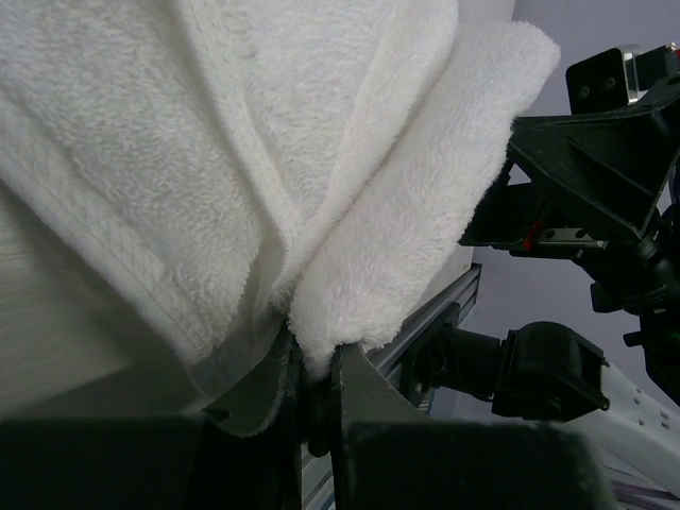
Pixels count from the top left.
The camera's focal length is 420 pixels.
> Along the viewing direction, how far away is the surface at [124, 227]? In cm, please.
Roughly 8.6 centimeters.
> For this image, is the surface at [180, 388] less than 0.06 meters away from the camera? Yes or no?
no
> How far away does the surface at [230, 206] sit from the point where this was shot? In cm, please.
Its depth is about 10.3 centimeters.
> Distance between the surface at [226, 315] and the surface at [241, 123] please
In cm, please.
Straight line: 5.1 centimeters.
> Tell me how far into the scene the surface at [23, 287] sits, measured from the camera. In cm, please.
Somewhere near 8.2 centimeters.
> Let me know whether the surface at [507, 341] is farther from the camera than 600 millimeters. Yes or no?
no
